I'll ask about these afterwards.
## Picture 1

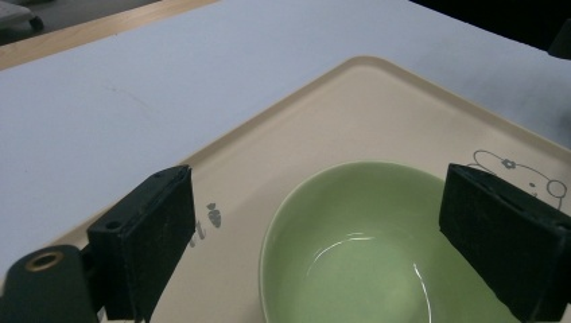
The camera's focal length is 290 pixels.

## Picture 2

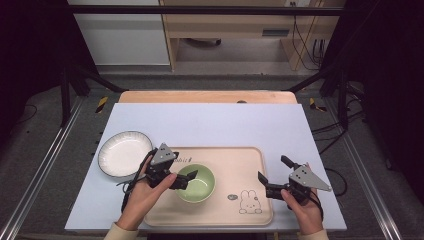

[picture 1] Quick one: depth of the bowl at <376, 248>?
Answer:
18.0 centimetres
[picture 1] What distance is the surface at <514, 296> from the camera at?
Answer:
7.0 centimetres
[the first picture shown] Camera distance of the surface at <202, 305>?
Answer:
16.5 centimetres
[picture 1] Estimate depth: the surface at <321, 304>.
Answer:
16.9 centimetres
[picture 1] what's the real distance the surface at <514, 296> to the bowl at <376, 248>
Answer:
11.2 centimetres
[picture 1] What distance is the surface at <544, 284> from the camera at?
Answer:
6.3 centimetres
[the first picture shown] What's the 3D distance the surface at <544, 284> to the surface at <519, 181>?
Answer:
22.2 centimetres
